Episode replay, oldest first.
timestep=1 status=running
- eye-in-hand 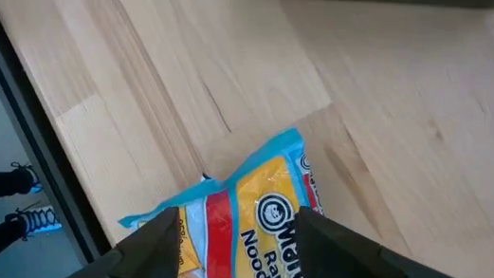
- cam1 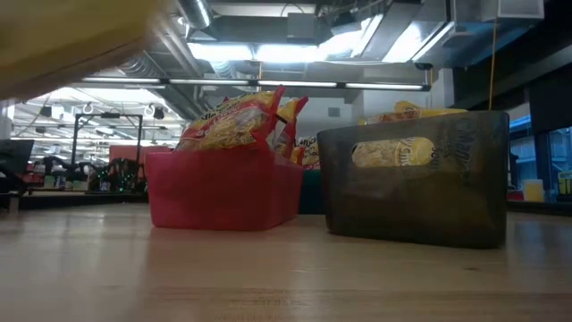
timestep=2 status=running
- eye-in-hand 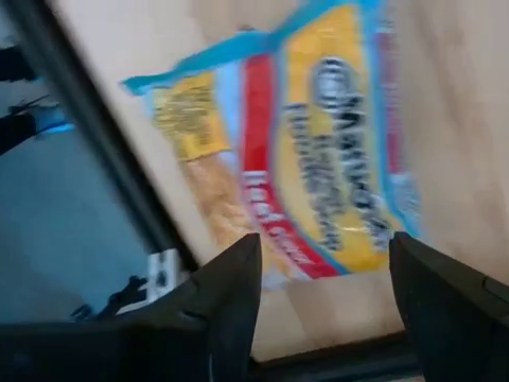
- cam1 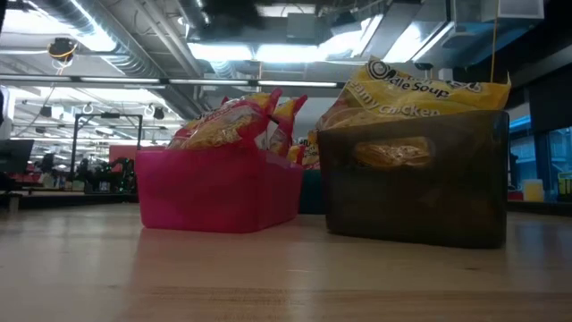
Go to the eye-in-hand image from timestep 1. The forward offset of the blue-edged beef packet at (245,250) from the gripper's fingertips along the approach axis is 4.8 cm.
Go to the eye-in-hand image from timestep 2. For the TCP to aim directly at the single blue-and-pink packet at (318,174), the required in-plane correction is 0.3 cm to the left and 0.9 cm up.
